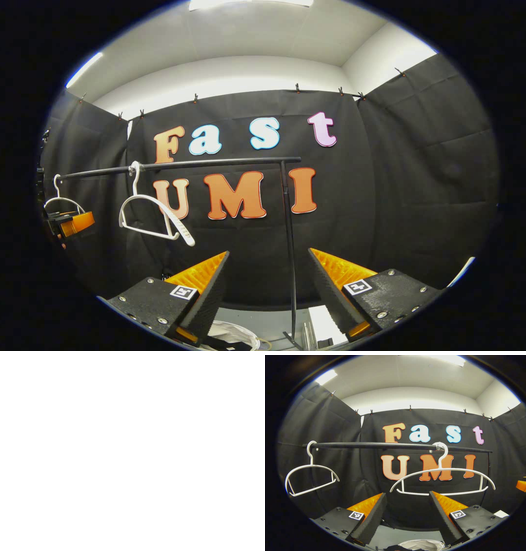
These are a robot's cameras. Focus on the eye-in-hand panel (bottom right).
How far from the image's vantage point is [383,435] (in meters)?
1.138

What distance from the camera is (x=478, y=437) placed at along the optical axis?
0.776 metres

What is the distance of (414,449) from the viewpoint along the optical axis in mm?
262

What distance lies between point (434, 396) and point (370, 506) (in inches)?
82.60

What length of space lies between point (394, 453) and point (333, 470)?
28.77 inches

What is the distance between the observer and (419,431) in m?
1.025

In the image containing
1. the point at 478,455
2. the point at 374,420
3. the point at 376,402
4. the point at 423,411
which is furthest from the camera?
the point at 376,402

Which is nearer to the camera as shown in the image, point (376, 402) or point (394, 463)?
point (394, 463)

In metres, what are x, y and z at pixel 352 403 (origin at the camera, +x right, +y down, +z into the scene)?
(-1.086, -1.353, 1.590)

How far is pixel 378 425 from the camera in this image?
119.7 cm

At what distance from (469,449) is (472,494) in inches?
38.70

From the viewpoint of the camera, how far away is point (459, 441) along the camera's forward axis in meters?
0.851

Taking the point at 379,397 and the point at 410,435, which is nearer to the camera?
the point at 410,435

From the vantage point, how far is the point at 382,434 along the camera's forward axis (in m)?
1.145

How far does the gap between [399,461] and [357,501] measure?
0.785m

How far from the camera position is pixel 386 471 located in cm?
104.1

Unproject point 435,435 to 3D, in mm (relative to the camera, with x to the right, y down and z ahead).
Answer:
(477, -248, 963)

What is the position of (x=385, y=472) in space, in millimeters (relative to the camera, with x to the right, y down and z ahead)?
(-133, 264, 1050)

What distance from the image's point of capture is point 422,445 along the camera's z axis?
0.861 feet

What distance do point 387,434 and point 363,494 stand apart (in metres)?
0.932

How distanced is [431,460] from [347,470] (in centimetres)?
96.3

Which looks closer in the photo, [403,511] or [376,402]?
[403,511]

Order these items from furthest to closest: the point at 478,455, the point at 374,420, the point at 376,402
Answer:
1. the point at 376,402
2. the point at 374,420
3. the point at 478,455
